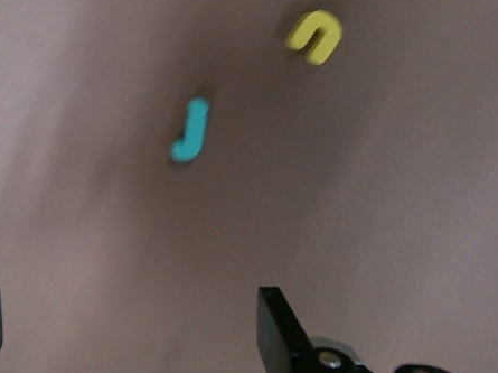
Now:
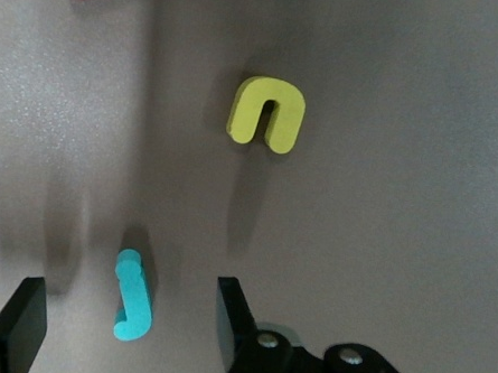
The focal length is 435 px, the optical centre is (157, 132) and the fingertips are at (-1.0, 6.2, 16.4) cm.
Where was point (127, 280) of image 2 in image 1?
[193, 117]
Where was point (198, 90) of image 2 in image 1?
[278, 8]
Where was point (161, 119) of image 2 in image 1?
[247, 20]
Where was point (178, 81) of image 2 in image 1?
out of view
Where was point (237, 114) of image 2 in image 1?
[297, 31]
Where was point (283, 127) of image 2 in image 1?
[322, 48]
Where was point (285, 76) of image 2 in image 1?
[335, 15]
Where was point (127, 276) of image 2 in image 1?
[195, 114]
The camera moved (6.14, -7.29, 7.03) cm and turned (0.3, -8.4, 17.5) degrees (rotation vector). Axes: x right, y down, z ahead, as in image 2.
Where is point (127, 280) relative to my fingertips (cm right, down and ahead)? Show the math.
Same point in image 1: (193, 117)
Lens distortion: small
With the camera's turn undone = (193, 117) rotated by (-0.3, 8.4, -17.5) degrees = (251, 99)
Parallax in y = 99 - 280 = -181 px
Pixels from centre = 99 - 132 = -33 px
Depth = (focal length * move down - pixels from centre * move ahead) / parallax = (435 * (-7.29) - (-33) * 7.03) / (-181) = (-3171.15 - (-231.99)) / (-181) = -2939.16 / (-181) = 16.2 cm
Right of the camera = (x - centre x) * depth / focal length = (127 - 157) * 16.2 / 435 = -1.1 cm
Down from the camera = (y - centre y) * depth / focal length = (280 - 132) * 16.2 / 435 = 5.5 cm
Offset = (right, down, depth) - fingertips = (-1.1, 5.5, 16.2) - (-1.0, 6.2, 16.4) = (-0.1, -0.7, -0.2) cm
Would the fingertips close on that exact spot? yes
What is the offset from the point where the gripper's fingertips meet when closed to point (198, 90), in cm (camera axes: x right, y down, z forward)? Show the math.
Same point in image 1: (278, 8)
Lens distortion: small
With the camera's turn undone = (278, 8) rotated by (-0.3, 8.4, -17.5) degrees = (303, -37)
Parallax in y = -37 - 90 = -127 px
Pixels from centre = -37 - 132 = -169 px
Depth = (focal length * move down - pixels from centre * move ahead) / parallax = (435 * (-7.29) - (-169) * 7.03) / (-127) = (-3171.15 - (-1188.07)) / (-127) = -1983.08 / (-127) = 15.6 cm
Right of the camera = (x - centre x) * depth / focal length = (198 - 157) * 15.6 / 435 = 1.5 cm
Down from the camera = (y - centre y) * depth / focal length = (90 - 132) * 15.6 / 435 = -1.5 cm
Offset = (right, down, depth) - fingertips = (1.5, -1.5, 15.6) - (-1.0, 6.2, 16.4) = (2.5, -7.7, -0.8) cm
Would the fingertips close on that exact spot? no
